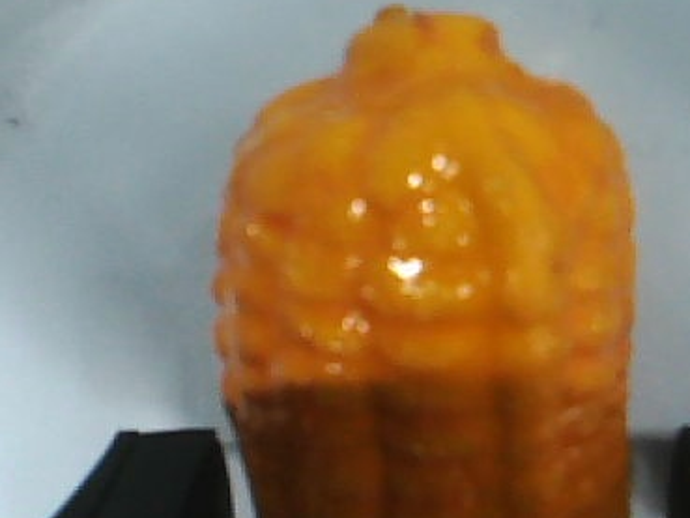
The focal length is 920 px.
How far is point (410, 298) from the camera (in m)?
0.089
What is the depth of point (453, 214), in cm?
8.9
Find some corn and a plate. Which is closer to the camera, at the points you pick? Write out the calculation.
Corn: pixel (425, 384), depth ≈ 9.1 cm
Plate: pixel (42, 234), depth ≈ 13.5 cm
Compare the depths: 9.1 < 13.5
Answer: corn
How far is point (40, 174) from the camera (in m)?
0.133
